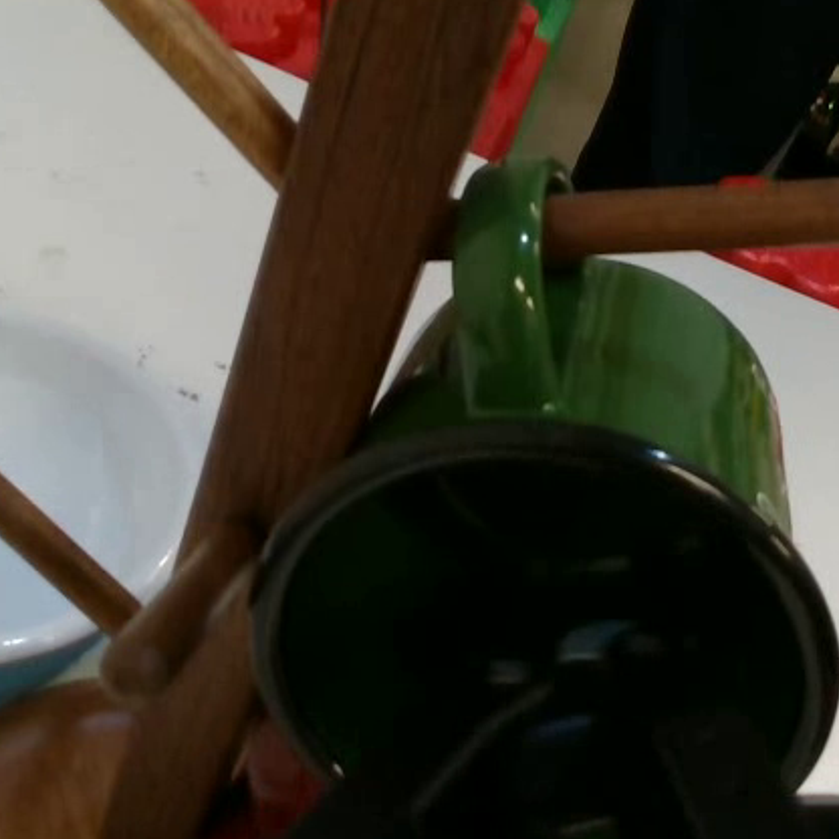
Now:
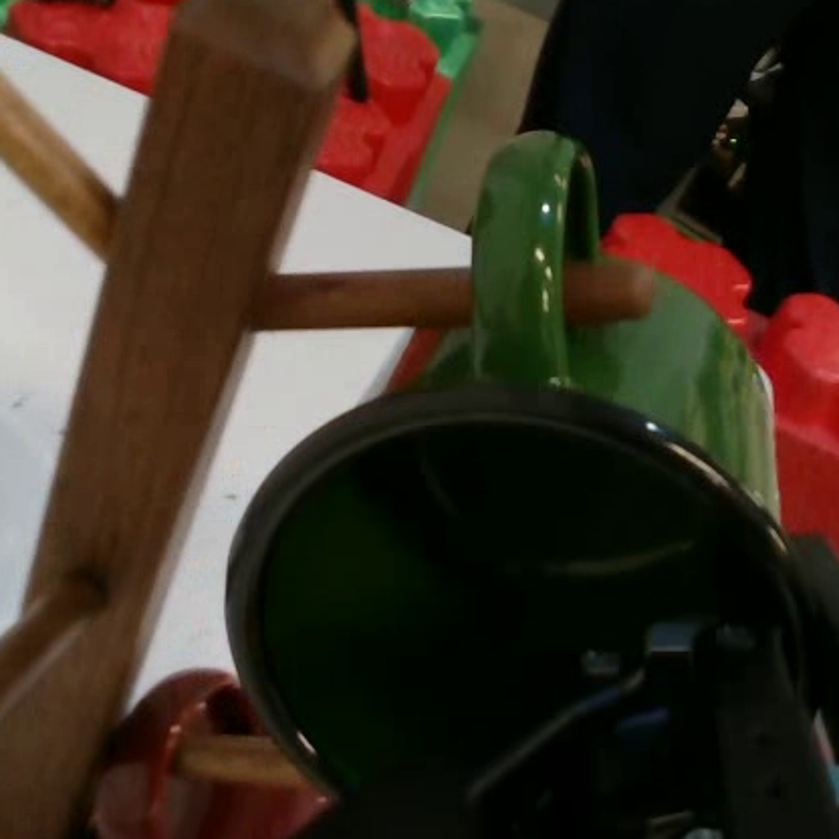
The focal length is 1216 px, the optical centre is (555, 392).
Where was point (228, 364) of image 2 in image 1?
[407, 296]
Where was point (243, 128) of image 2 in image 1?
[435, 31]
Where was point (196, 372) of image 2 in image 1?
[371, 303]
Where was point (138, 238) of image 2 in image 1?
[319, 155]
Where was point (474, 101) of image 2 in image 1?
[569, 69]
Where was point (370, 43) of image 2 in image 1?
hidden
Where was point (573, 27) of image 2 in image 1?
out of view
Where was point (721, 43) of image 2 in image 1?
out of view
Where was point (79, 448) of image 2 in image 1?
[245, 386]
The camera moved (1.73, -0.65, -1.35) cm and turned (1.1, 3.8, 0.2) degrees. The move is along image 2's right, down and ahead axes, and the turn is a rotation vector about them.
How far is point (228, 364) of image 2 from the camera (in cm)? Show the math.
Match in image 1: (407, 296)
Lens distortion: small
With the camera's turn undone = (407, 296) rotated by (-1.1, -3.8, -0.2) degrees = (324, 319)
Disparity in x = 324 − 228 = 96 px
Pixels from centre = 324 − 555 = -231 px
Depth = (focal length × move right − pixels from centre × move ahead) ÷ disparity = (1216 × 1.73 − (-231) × (-1.35)) ÷ 96 = (2103.68 − 311.85) ÷ 96 = 1791.83 ÷ 96 = 18.7 cm
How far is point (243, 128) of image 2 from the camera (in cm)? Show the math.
Match in image 1: (435, 31)
Lens distortion: small
With the camera's turn undone = (435, 31) rotated by (-1.1, -3.8, -0.2) degrees = (353, 54)
Disparity in x = 353 − 243 = 110 px
Pixels from centre = 353 − 555 = -202 px
Depth = (focal length × move right − pixels from centre × move ahead) ÷ disparity = (1216 × 1.73 − (-202) × (-1.35)) ÷ 110 = (2103.68 − 272.7) ÷ 110 = 1830.98 ÷ 110 = 16.6 cm
